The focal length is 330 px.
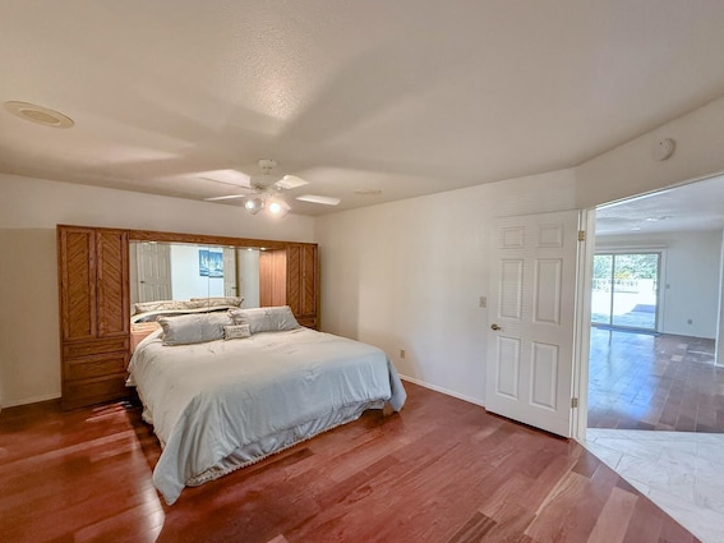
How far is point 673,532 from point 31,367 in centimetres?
550

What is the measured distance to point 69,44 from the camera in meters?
1.31

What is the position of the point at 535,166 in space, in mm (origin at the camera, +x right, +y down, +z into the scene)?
(1544, -933, 3069)

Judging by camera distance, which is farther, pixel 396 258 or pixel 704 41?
pixel 396 258

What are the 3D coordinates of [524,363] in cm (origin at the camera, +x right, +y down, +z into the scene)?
(157, 90, 327)

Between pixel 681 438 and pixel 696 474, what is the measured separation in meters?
0.63

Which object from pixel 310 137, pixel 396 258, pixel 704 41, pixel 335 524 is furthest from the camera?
pixel 396 258

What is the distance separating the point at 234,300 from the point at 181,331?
1.19 m

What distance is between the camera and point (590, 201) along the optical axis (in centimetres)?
286

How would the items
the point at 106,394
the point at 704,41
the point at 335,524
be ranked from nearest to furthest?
the point at 704,41, the point at 335,524, the point at 106,394

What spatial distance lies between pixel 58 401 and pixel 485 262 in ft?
16.0

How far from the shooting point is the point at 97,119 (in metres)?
1.97

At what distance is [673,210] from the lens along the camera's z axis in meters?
4.99

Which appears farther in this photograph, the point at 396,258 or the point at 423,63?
the point at 396,258

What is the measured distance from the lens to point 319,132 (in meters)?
2.22

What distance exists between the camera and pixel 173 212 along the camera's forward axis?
415 cm

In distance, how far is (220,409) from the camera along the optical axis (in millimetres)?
2221

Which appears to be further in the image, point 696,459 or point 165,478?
point 696,459

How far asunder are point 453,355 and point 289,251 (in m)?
2.75

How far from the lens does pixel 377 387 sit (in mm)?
3210

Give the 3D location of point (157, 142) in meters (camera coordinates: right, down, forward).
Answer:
(-1.50, -0.94, 2.34)

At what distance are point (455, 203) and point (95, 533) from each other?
4041 mm

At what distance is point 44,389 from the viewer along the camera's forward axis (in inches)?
131
